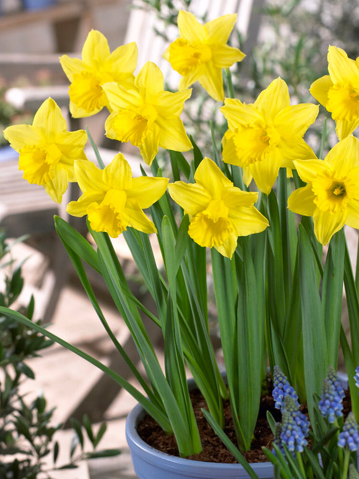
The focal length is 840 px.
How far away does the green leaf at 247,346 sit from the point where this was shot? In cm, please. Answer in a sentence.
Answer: The green leaf at 247,346 sits 86.7 cm from the camera.
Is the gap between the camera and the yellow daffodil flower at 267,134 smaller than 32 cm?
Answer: No.
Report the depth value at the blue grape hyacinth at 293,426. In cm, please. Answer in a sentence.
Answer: Along the camera's viewing axis, the blue grape hyacinth at 293,426 is 73.0 cm out.
